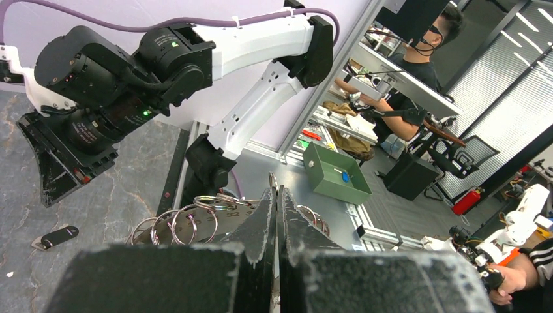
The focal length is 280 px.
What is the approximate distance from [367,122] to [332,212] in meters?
0.825

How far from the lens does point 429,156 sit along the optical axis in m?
3.595

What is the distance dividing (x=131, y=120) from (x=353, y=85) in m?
0.746

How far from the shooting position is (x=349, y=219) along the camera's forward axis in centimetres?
84.3

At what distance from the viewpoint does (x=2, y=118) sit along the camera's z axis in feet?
1.737

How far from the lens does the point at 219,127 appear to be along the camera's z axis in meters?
0.520

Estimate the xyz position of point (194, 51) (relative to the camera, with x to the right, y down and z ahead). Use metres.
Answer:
(-0.098, -0.120, 0.320)

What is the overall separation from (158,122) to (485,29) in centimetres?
485.8

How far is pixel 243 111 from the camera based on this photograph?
51.1cm

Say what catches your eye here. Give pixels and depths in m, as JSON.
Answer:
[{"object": "key", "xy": [57, 237], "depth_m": 0.418}]

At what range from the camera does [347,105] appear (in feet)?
5.142

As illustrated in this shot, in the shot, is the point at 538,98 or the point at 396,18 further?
the point at 538,98

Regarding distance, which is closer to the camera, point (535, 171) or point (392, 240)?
point (392, 240)

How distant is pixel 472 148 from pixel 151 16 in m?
4.117

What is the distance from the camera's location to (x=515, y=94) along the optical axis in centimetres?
365.0

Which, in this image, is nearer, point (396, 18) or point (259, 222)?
point (259, 222)

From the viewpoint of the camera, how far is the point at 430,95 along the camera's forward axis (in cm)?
87.0

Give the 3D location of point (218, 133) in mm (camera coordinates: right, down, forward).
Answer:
(-114, -44, 518)
